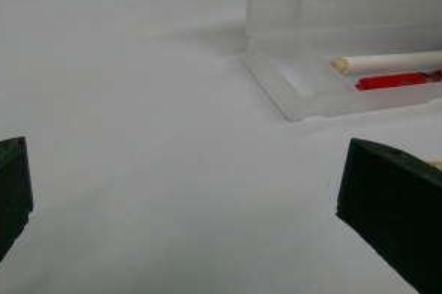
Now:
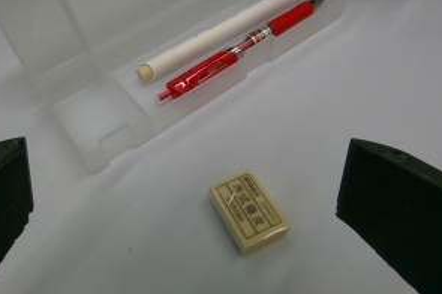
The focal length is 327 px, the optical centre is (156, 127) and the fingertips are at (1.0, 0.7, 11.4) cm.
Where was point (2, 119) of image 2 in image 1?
[198, 56]
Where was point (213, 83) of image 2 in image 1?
[399, 93]
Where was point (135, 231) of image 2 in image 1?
[331, 174]
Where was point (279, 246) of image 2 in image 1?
out of view
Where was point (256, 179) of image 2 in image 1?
out of view
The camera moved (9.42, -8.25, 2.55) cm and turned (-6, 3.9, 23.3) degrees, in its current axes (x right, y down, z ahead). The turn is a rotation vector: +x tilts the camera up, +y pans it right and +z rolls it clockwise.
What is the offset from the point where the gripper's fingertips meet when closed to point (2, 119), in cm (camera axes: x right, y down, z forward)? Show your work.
Same point in image 1: (198, 56)
Lens distortion: small
With the camera's turn undone = (198, 56) rotated by (6, -3.9, -23.3) degrees = (138, 14)
Parallax in x = 138 - 2 = 136 px
Pixels from centre = 138 - 156 = -18 px
Depth = (focal length * move right - pixels from centre * move ahead) / parallax = (327 * 9.42 - (-18) * 2.55) / 136 = (3080.34 - (-45.9)) / 136 = 3126.24 / 136 = 23.0 cm
Right of the camera = (x - centre x) * depth / focal length = (2 - 156) * 23.0 / 327 = -10.8 cm
Down from the camera = (y - centre y) * depth / focal length = (119 - 127) * 23.0 / 327 = -0.6 cm
From the fingertips = (right, down, depth) - fingertips = (-10.8, -0.6, 23.0) - (1.0, 0.7, 11.4) = (-11.8, -1.3, 11.6) cm
Would closing now pinch that exact spot? no
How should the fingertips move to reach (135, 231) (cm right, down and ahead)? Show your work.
Same point in image 1: (331, 174)
Lens distortion: small
With the camera's turn undone = (331, 174) rotated by (6, -3.9, -23.3) degrees = (301, 73)
Parallax in x = 301 - 135 = 166 px
Pixels from centre = 301 - 156 = 145 px
Depth = (focal length * move right - pixels from centre * move ahead) / parallax = (327 * 9.42 - 145 * 2.55) / 166 = (3080.34 - 369.75) / 166 = 2710.59 / 166 = 16.3 cm
Right of the camera = (x - centre x) * depth / focal length = (135 - 156) * 16.3 / 327 = -1.0 cm
Down from the camera = (y - centre y) * depth / focal length = (231 - 127) * 16.3 / 327 = 5.2 cm
From the fingertips = (right, down, depth) - fingertips = (-1.0, 5.2, 16.3) - (1.0, 0.7, 11.4) = (-2.0, 4.5, 4.9) cm
Would closing now pinch that exact spot? no
